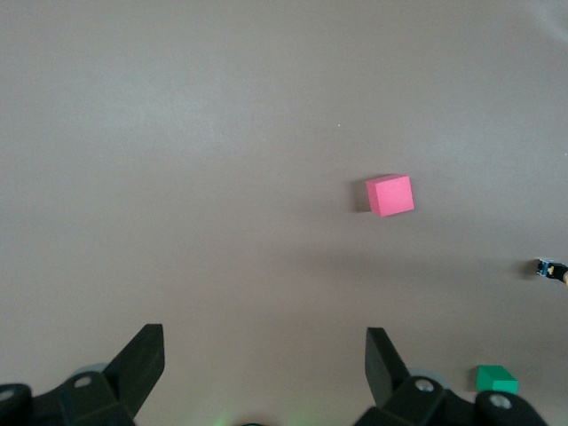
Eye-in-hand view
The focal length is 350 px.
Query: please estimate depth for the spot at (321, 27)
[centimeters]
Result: 59.2 centimetres
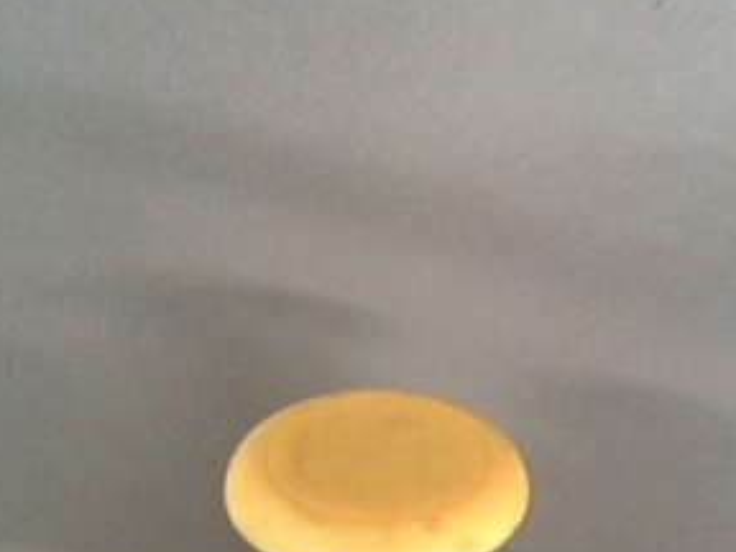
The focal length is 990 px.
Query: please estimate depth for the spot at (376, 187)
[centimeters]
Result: 18.4 centimetres
